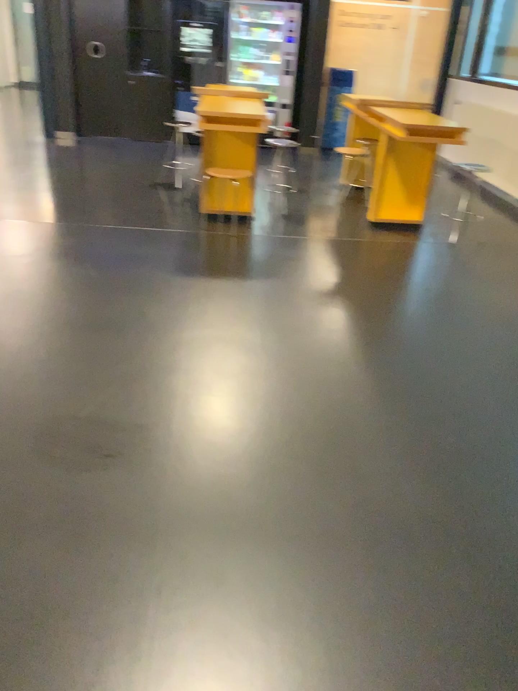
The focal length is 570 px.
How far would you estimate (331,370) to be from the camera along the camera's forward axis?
9.06 ft

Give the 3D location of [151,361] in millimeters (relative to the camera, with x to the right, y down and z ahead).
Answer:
(-502, 111, 2693)

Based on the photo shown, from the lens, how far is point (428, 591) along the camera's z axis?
5.42ft

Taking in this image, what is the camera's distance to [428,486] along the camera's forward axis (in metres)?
2.06

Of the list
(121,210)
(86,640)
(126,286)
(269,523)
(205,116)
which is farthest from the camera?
(121,210)

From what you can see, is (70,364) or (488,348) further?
(488,348)

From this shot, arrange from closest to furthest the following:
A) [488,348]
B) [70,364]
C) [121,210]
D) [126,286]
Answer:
[70,364], [488,348], [126,286], [121,210]

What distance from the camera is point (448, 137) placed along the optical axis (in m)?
4.46

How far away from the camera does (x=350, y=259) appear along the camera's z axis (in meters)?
4.20

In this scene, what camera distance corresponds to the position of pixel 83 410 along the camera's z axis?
2.33m

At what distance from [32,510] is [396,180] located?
159 inches

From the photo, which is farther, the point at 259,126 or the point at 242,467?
the point at 259,126

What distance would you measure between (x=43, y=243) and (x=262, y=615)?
3270mm

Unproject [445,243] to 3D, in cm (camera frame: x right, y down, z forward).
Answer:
(152, -77, 467)

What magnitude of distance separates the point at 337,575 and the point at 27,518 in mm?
972

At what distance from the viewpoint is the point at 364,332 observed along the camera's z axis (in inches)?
124

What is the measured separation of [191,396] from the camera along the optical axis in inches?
96.7

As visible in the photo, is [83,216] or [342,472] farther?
[83,216]

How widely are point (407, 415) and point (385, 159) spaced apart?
120 inches

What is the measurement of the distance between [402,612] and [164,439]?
1031 mm

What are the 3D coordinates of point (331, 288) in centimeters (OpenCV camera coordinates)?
(47, -31, 367)

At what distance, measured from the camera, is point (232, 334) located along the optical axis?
9.83ft

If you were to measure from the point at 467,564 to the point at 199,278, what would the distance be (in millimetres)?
2416
